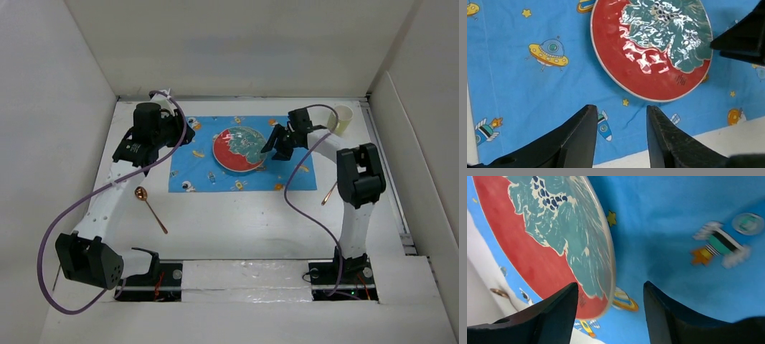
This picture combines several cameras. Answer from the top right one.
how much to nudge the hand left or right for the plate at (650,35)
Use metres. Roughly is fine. 0.04 metres to the right or so.
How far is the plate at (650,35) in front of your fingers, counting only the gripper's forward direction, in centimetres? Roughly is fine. Around 25 centimetres forward.
